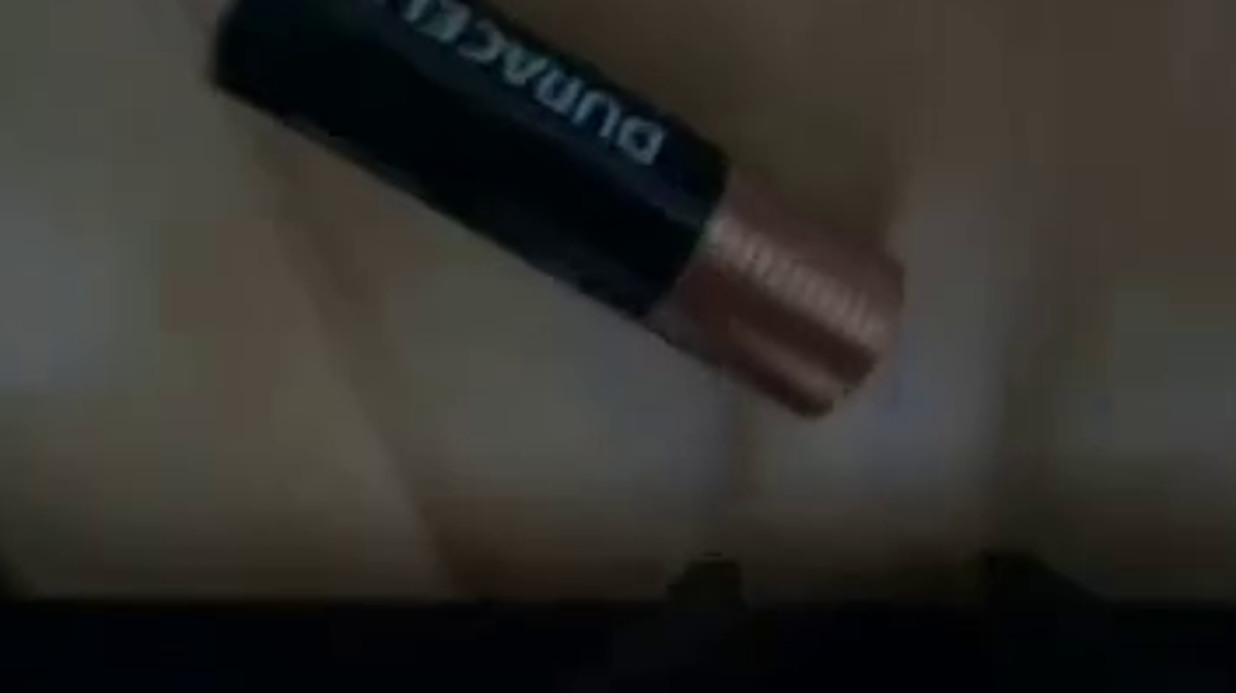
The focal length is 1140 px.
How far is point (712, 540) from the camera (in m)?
0.11
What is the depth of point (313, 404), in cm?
10.7
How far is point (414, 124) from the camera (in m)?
0.07
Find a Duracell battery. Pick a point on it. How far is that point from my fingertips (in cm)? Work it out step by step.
Where the fingertips would meet: pixel (842, 602), depth: about 10.9 cm
Duracell battery: pixel (365, 50), depth: about 7.1 cm
Forward = object depth - fingertip depth = 7.1 - 10.9 = -3.8 cm
Right of the fingertips: about -3.3 cm
Down from the fingertips: about -4.1 cm
Straight-line distance = sqrt(forward^2 + right^2 + down^2) = sqrt((-3.8)^2 + (-3.3)^2 + (-4.1)^2) = 6.5 cm
